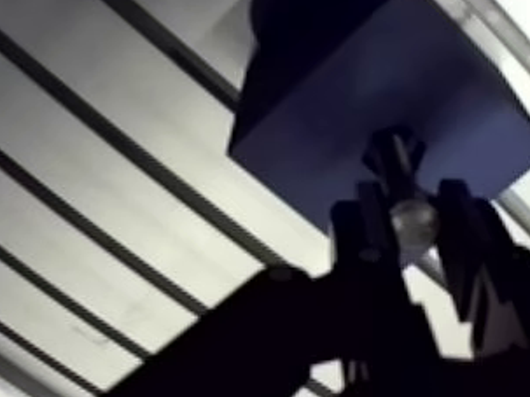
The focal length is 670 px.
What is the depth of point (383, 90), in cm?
19.7
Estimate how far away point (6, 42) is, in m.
0.27
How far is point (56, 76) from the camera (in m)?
0.28
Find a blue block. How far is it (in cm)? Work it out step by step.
Location: (341, 69)
Endpoints: (275, 193), (450, 18)
Size in pixels = √((450 − 275)² + (193 − 18)²) = 247 px
Actual size ≈ 7.6 cm
Distance = focal length × actual size ÷ size in pixels = 670 × 7.6 ÷ 247 = 20.6 cm
